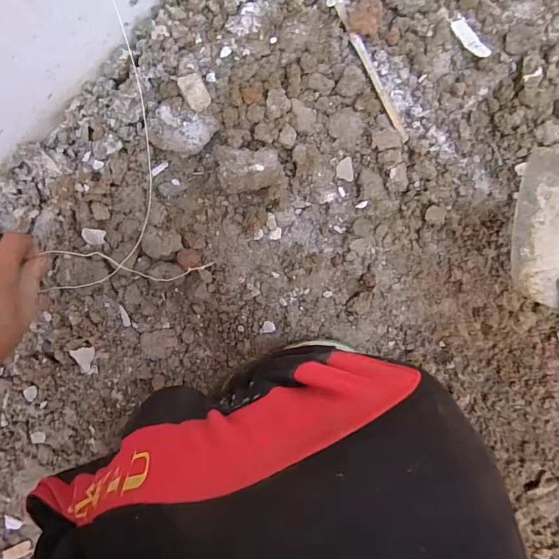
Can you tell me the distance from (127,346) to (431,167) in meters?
0.473

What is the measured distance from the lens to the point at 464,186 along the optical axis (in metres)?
0.560

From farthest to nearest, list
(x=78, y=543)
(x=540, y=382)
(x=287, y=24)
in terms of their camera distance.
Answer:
(x=540, y=382) → (x=287, y=24) → (x=78, y=543)

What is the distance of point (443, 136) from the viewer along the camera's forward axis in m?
0.550

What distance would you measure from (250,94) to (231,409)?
432 mm

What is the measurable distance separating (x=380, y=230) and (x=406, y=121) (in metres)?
0.143

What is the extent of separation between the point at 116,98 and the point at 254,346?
37.2cm

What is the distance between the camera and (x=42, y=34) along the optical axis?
0.364 metres

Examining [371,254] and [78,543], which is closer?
[78,543]

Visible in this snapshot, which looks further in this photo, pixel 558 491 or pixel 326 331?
pixel 558 491

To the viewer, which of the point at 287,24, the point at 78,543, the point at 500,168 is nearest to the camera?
the point at 78,543

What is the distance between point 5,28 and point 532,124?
586mm

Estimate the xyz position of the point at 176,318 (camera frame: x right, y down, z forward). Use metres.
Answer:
(-0.149, 0.053, 0.572)

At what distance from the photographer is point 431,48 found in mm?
540

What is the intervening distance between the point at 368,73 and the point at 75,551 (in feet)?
1.887

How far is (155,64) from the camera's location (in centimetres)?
47.9

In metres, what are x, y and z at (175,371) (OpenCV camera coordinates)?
(-0.150, 0.127, 0.574)

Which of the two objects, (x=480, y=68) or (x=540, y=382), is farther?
(x=540, y=382)

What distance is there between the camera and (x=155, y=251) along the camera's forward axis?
0.532 meters

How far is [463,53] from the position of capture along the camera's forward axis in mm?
541

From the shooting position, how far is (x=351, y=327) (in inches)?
22.28

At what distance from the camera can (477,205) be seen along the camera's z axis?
565mm

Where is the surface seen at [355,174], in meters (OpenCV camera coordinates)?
(0.094, -0.140, 0.551)
